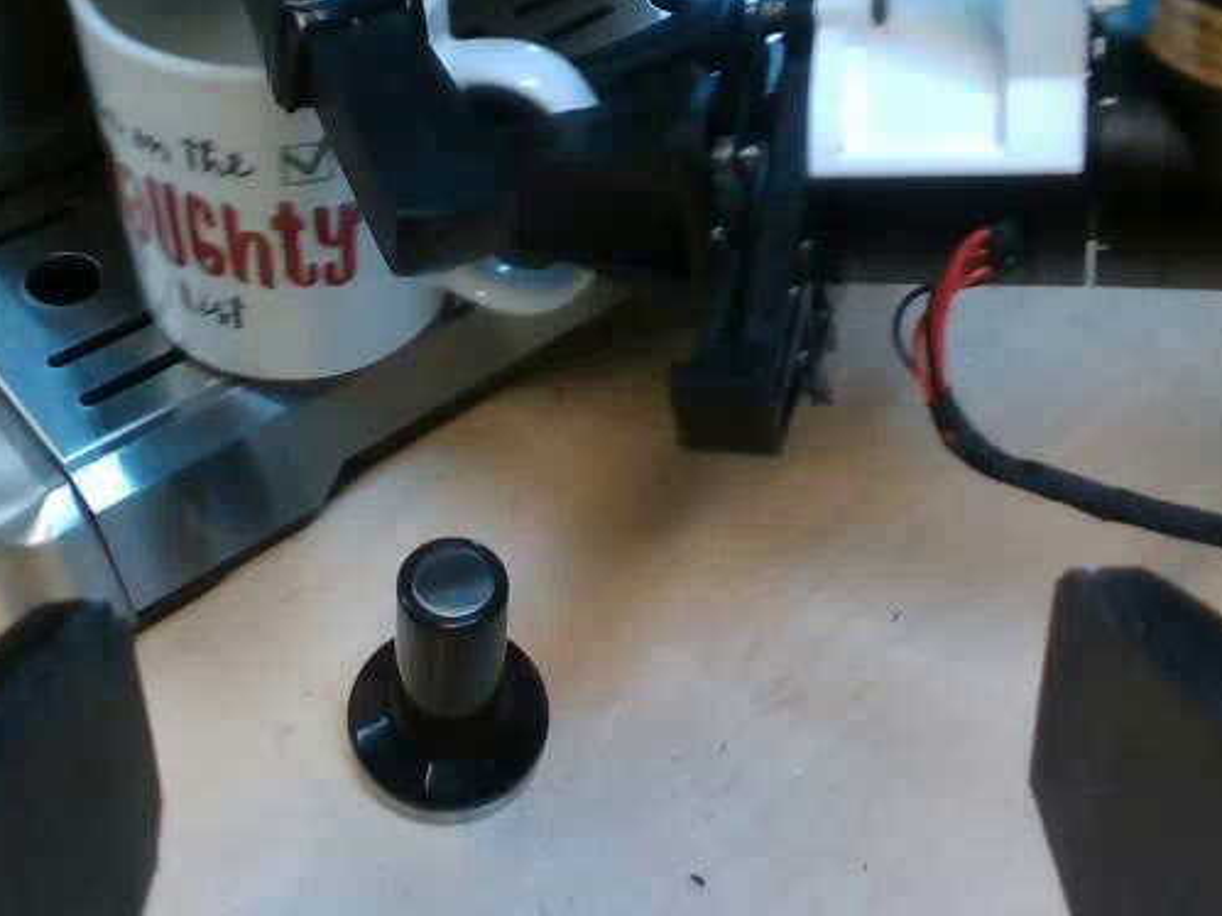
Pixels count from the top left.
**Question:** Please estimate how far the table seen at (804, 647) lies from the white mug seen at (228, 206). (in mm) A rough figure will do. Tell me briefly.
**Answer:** 191 mm or so.

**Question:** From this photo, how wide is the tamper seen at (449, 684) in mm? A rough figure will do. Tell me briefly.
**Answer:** It measures about 46 mm.

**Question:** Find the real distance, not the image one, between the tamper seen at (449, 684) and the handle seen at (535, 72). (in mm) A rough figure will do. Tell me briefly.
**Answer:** roughly 139 mm

